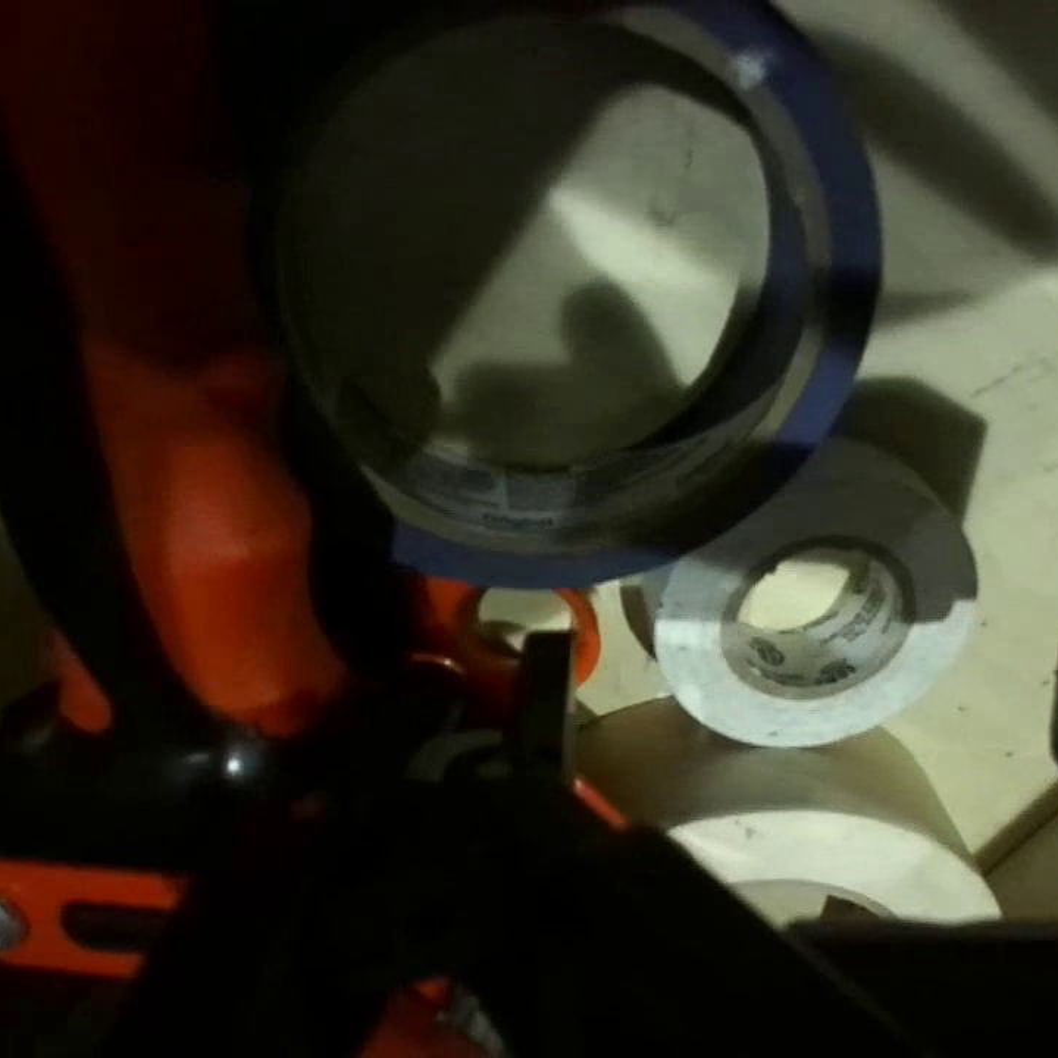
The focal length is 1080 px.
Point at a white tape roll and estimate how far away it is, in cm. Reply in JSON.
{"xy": [800, 714], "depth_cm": 20.5}
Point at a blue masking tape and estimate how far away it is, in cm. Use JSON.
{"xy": [844, 310], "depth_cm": 16.2}
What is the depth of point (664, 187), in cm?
16.7
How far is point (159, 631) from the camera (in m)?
0.126
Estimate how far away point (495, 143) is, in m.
0.161
